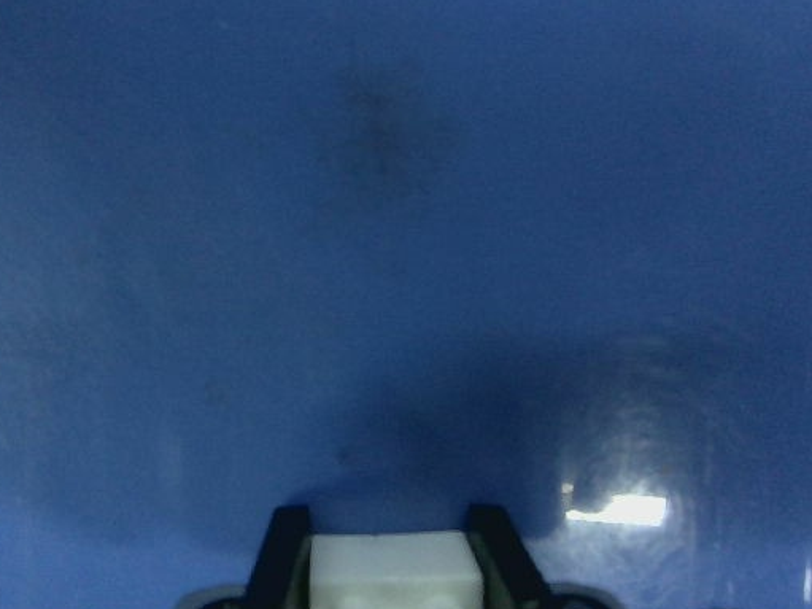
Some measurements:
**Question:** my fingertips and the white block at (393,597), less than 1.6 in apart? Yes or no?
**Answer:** Yes.

